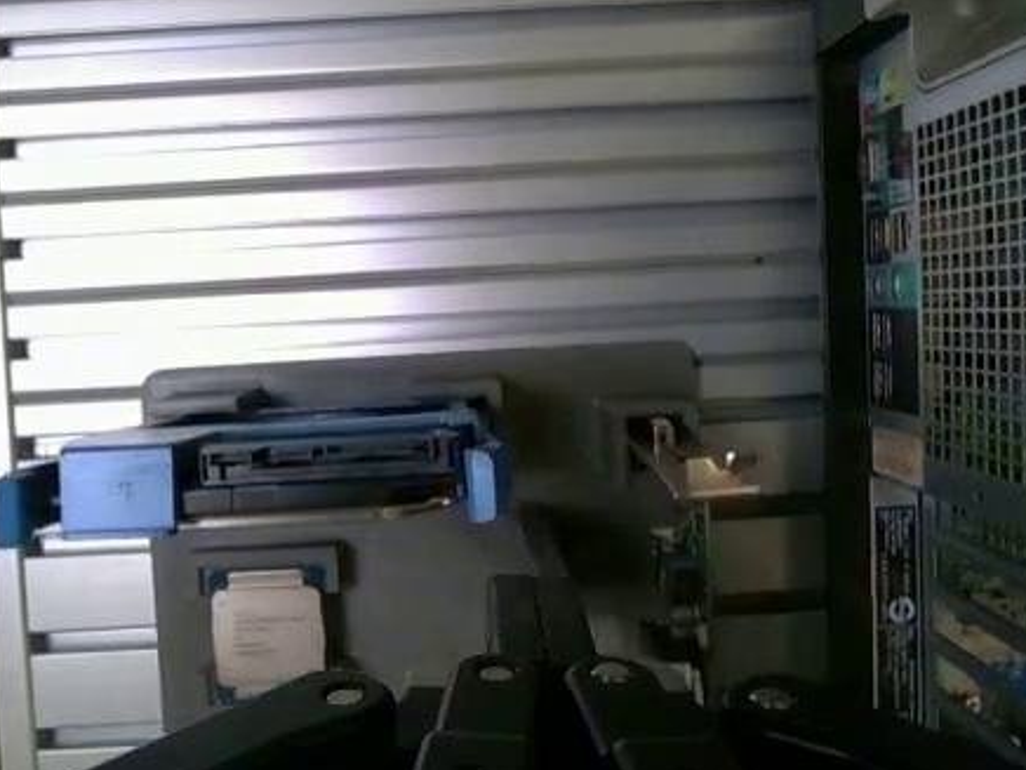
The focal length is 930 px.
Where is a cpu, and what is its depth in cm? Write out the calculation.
Position in the image: (267, 622)
Edges: (213, 637), (326, 628)
Size in pixels = √((326 − 213)² + (637 − 628)²) = 113 px
Real size ≈ 4.3 cm
Depth = focal length × real size ÷ size in pixels = 930 × 4.3 ÷ 113 = 35.4 cm
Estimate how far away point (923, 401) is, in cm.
30.7
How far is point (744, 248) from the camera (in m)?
0.367
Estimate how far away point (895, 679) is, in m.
0.349
